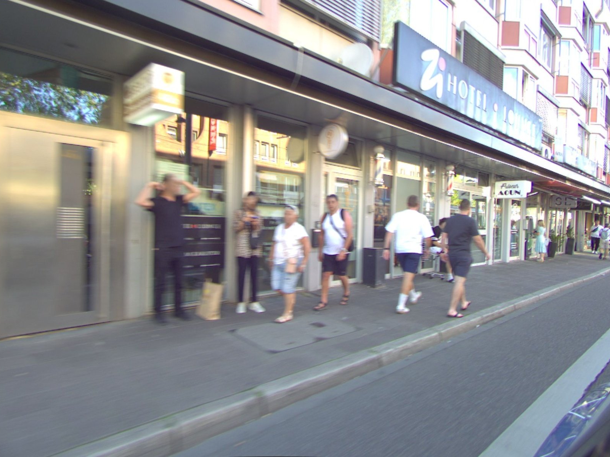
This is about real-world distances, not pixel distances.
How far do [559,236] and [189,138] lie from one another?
16656 mm

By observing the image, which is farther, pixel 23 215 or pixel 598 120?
pixel 598 120

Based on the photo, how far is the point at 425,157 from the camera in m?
9.74

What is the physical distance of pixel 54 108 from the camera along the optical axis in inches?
160

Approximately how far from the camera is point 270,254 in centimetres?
535

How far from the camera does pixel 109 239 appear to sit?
14.5ft

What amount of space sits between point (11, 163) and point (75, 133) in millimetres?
709

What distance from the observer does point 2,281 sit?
3.67 meters

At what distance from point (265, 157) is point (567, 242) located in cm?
1870

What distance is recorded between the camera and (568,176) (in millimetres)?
15646

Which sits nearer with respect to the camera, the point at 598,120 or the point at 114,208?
the point at 114,208

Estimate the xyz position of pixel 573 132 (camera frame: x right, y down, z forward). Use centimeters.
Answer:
(1221, -423, 1823)

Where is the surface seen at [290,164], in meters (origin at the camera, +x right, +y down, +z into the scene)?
(-0.28, -1.18, 7.23)

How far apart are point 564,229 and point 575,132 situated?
450cm

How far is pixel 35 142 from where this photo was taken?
3.83 meters

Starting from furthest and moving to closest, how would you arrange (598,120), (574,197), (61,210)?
(598,120) → (574,197) → (61,210)

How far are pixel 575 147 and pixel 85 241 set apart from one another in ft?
69.0

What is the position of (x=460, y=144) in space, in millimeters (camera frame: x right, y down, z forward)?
(3499, -1841, 8850)

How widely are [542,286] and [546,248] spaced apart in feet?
33.1

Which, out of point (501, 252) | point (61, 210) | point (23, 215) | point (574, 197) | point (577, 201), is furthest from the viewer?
point (577, 201)

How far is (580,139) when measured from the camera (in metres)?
19.1

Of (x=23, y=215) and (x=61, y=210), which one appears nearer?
(x=23, y=215)

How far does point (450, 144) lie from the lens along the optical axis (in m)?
8.80
